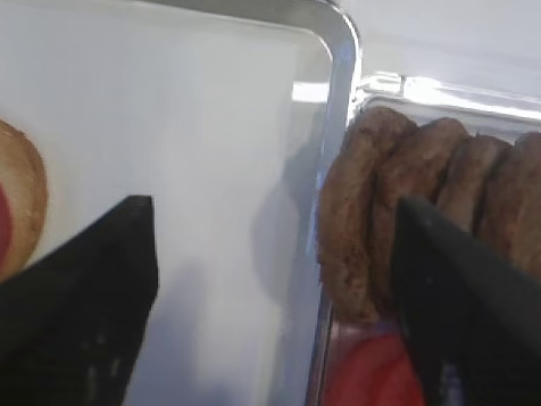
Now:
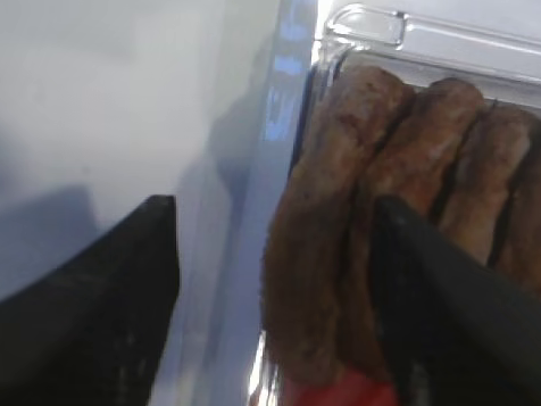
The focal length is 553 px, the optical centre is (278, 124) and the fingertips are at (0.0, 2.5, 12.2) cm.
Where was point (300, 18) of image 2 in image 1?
[341, 86]
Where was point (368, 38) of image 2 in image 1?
[383, 91]
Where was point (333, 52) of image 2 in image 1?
[360, 101]
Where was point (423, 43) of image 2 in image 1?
[420, 94]
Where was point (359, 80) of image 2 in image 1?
[374, 110]
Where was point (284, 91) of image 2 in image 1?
[333, 134]
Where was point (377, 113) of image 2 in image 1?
[386, 128]
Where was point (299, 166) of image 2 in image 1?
[337, 160]
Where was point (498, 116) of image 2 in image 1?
[476, 139]
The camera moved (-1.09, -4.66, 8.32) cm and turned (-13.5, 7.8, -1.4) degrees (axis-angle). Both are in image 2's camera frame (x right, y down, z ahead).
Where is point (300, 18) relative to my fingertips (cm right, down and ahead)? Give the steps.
Match in image 1: (341, 86)
Lens distortion: small
Corrected for the turn = (341, 86) rotated by (13.5, -7.8, 1.4) degrees = (269, -48)
Disparity in y = -48 - 18 = -66 px
Pixels from centre = -48 - 124 = -172 px
Depth = (focal length × move down - pixels from centre × move ahead) / disparity = (553 × (-4.66) - (-172) × 8.32) / (-66) = (-2576.98 - (-1431.04)) / (-66) = -1145.94 / (-66) = 17.4 cm
Right of the camera = (x - centre x) × depth / focal length = (300 - 278) × 17.4 / 553 = 0.7 cm
Down from the camera = (y - centre y) × depth / focal length = (18 - 124) × 17.4 / 553 = -3.3 cm
From the fingertips = (right, down, depth) - fingertips = (0.7, -3.3, 17.4) - (0.0, 2.5, 12.2) = (0.7, -5.8, 5.2) cm
Is that point where the fingertips would close? no
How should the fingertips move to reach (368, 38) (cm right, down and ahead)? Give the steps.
Match in image 1: (383, 91)
Lens distortion: small
Corrected for the turn = (383, 91) rotated by (13.5, -7.8, 1.4) degrees = (311, -41)
Disparity in y = -41 - 38 = -79 px
Pixels from centre = -41 - 124 = -165 px
Depth = (focal length × move down - pixels from centre × move ahead) / disparity = (553 × (-4.66) - (-165) × 8.32) / (-79) = (-2576.98 - (-1372.8)) / (-79) = -1204.18 / (-79) = 15.2 cm
Right of the camera = (x - centre x) × depth / focal length = (368 - 278) × 15.2 / 553 = 2.5 cm
Down from the camera = (y - centre y) × depth / focal length = (38 - 124) × 15.2 / 553 = -2.4 cm
From the fingertips = (right, down, depth) - fingertips = (2.5, -2.4, 15.2) - (0.0, 2.5, 12.2) = (2.5, -4.9, 3.0) cm
Is that point where the fingertips would close? no
